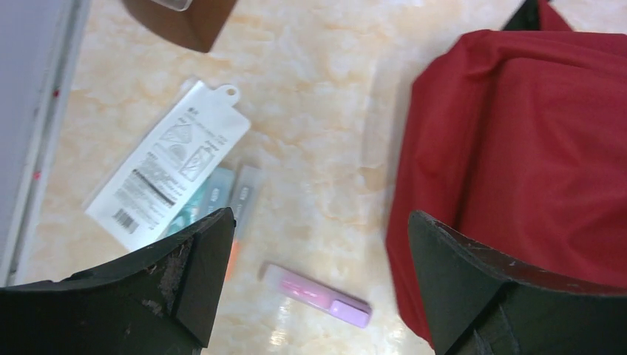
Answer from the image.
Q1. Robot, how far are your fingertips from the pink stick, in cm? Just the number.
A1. 20.3

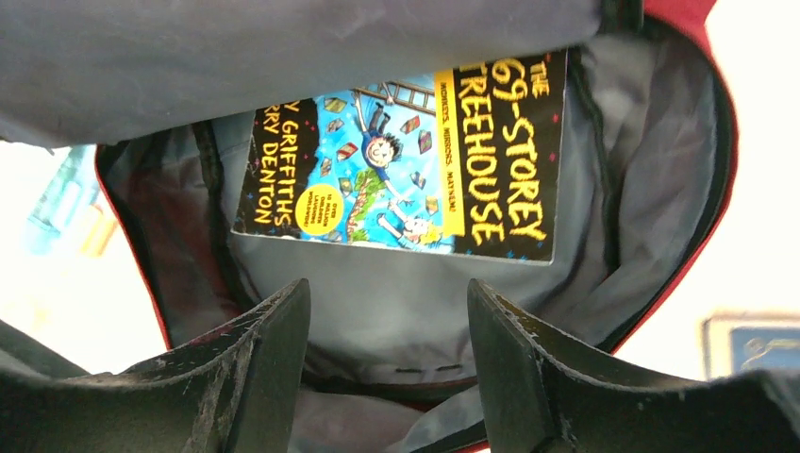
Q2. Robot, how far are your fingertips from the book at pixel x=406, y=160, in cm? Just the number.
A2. 11.0

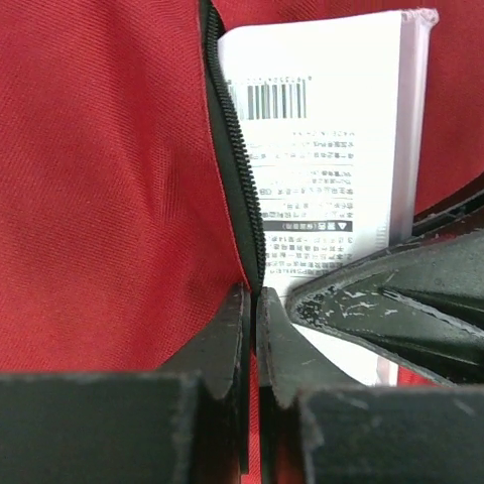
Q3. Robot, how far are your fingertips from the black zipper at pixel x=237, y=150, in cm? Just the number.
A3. 5.0

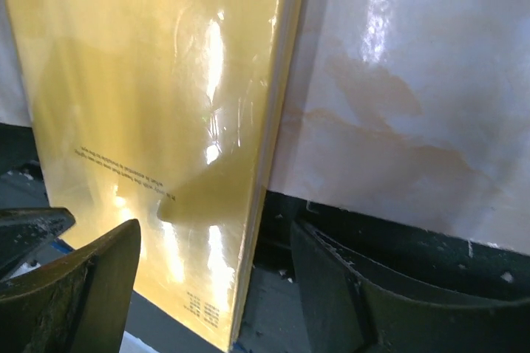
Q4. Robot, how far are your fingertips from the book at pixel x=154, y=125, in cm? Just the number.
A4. 5.2

